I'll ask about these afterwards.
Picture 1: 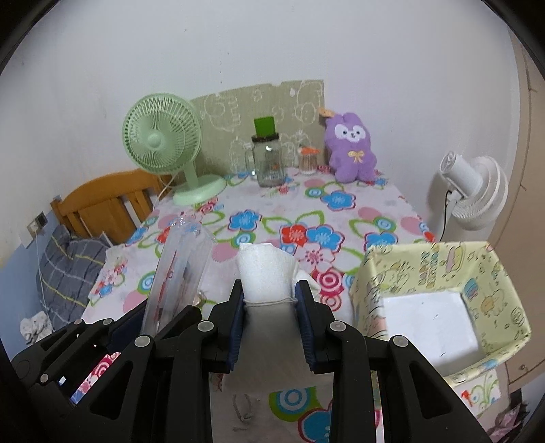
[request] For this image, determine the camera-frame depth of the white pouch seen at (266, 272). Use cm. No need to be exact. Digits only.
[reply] 11
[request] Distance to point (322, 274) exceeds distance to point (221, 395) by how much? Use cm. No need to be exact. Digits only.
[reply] 12
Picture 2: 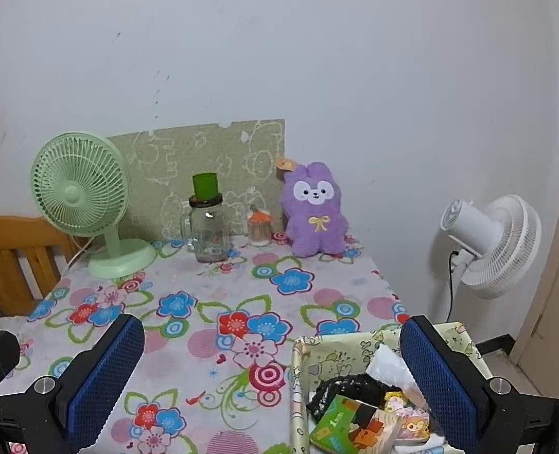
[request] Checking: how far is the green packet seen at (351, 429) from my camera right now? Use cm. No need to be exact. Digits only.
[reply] 23
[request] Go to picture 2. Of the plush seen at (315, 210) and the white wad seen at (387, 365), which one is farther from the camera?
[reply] plush
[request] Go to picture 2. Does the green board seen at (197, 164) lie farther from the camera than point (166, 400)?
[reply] Yes.
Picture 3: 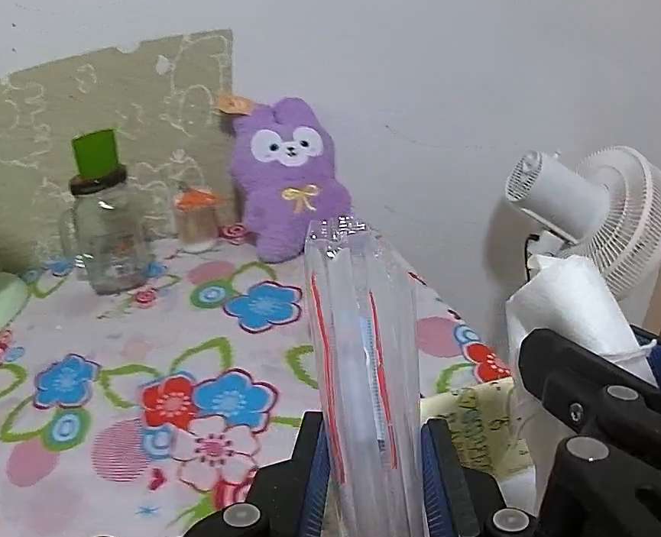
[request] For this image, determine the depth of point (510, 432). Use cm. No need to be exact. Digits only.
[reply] 24
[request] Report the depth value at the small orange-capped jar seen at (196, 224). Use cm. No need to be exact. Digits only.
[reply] 59
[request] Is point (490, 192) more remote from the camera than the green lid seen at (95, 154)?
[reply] Yes.
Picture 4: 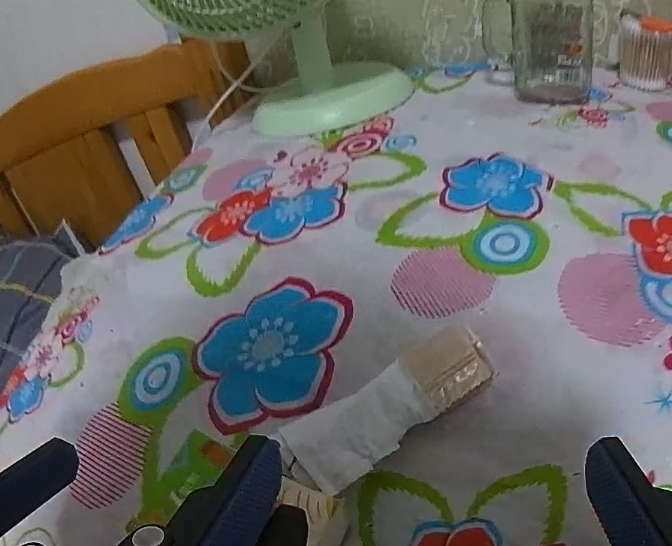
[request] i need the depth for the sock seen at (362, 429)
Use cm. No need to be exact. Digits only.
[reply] 16
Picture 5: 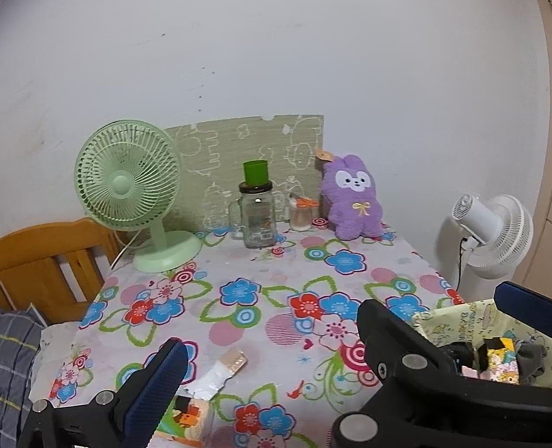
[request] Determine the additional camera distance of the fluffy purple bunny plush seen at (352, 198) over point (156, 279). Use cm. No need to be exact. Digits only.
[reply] 9
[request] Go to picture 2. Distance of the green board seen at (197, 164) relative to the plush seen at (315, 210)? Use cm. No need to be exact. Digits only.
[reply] 30
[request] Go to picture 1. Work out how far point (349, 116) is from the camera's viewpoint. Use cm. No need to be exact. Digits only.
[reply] 52
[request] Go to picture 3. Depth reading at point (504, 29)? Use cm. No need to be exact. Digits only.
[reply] 67
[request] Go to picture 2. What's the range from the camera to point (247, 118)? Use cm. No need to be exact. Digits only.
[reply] 71
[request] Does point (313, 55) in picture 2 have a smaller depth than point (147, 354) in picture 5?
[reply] No.
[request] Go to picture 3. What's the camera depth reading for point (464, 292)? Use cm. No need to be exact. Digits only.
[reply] 90
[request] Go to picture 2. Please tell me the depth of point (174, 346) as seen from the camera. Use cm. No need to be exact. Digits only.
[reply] 43
